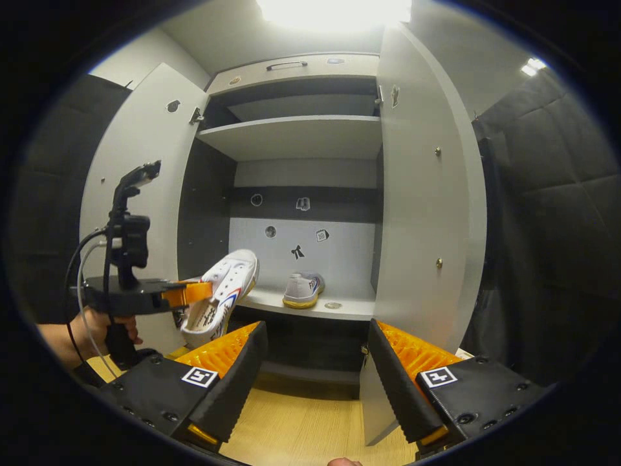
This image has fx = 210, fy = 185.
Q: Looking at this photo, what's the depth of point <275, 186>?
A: around 67 centimetres
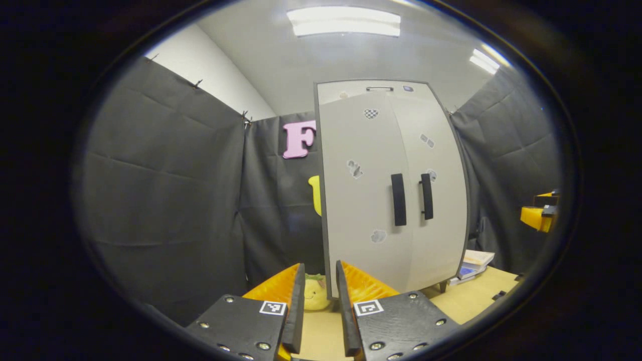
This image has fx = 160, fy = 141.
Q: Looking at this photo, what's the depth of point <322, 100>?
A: around 58 centimetres
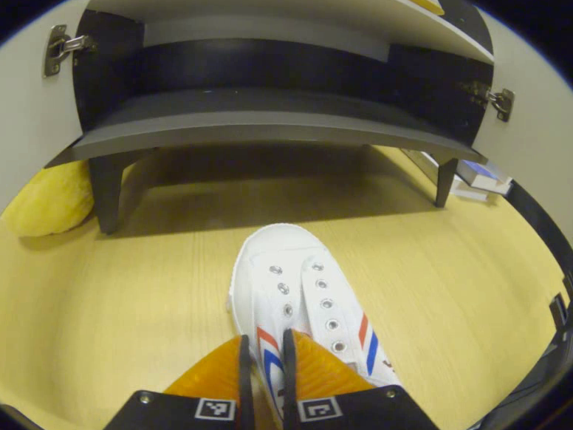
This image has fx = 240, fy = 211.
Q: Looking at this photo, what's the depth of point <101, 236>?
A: around 21 centimetres
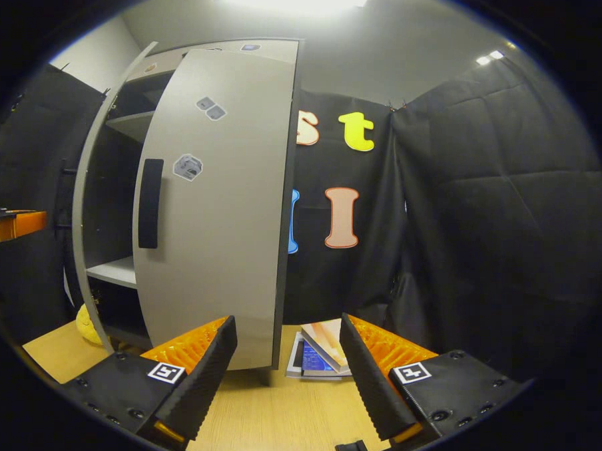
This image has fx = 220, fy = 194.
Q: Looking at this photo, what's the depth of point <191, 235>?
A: around 28 centimetres
